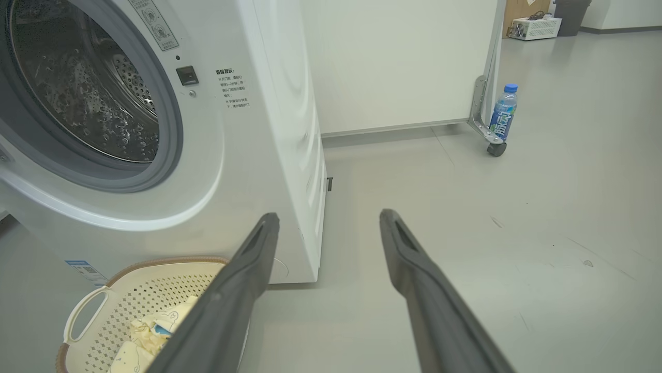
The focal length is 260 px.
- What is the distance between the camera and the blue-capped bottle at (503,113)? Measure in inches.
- 35.4 in
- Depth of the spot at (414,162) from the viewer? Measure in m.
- 0.925 m
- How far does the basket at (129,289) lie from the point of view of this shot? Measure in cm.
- 51.8 cm
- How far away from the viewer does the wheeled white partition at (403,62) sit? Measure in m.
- 0.872 m
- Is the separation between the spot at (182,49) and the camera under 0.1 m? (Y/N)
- N
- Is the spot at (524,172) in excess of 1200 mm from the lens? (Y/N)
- N
